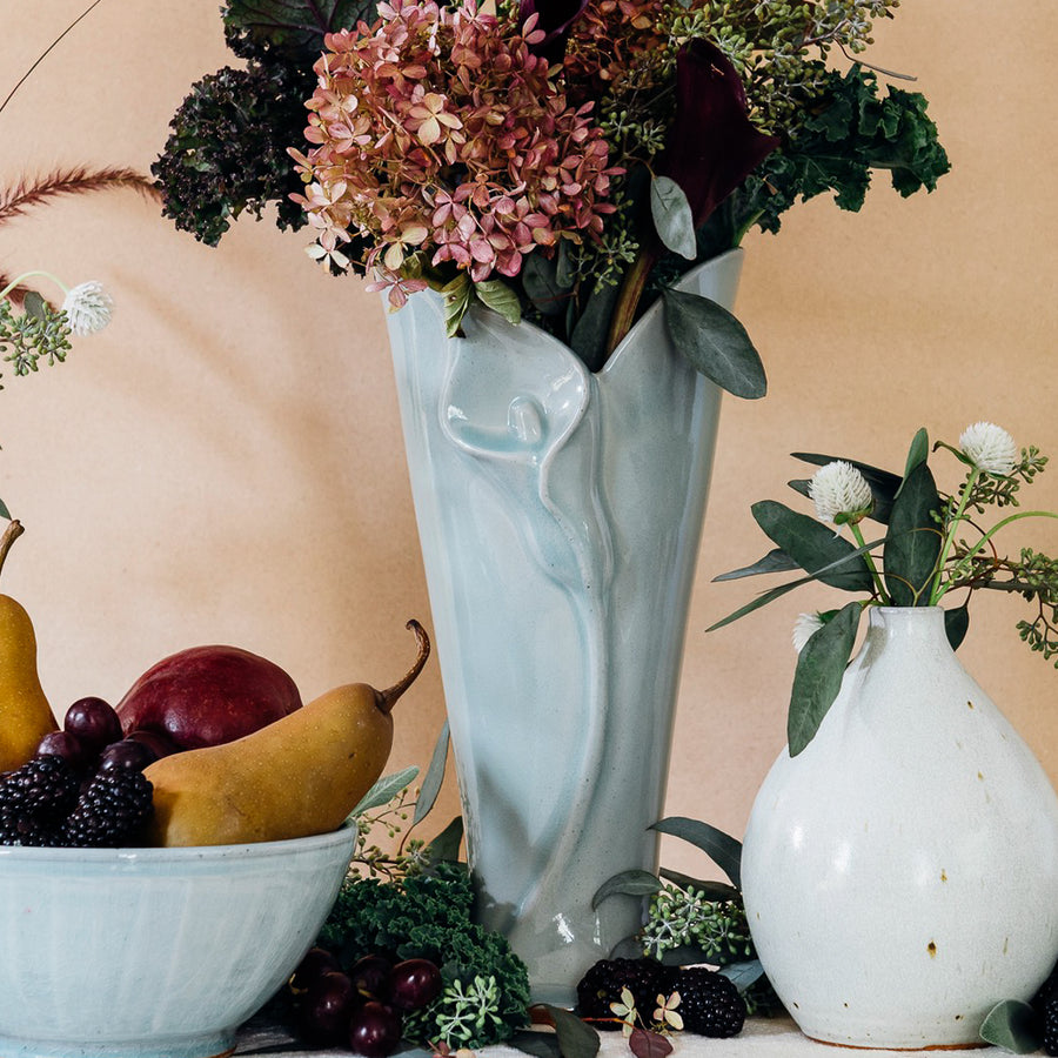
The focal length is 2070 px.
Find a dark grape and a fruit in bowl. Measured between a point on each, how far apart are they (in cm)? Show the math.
Dark grape: pixel (327, 1009), depth ≈ 75.8 cm
Fruit in bowl: pixel (208, 697), depth ≈ 80.6 cm
Gap across the image ≈ 12.1 cm
Depth gap = 80.6 - 75.8 = 4.8 cm
Total distance = sqrt(gap across the image^2 + depth gap^2) = sqrt(12.1^2 + 4.8^2) = 13.0 cm
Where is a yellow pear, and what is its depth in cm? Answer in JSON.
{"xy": [281, 771], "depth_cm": 74.5}
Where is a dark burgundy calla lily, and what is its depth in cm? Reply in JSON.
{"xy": [697, 155], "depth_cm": 80.3}
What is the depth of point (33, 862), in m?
0.691
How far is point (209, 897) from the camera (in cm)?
70.4
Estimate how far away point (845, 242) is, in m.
1.115
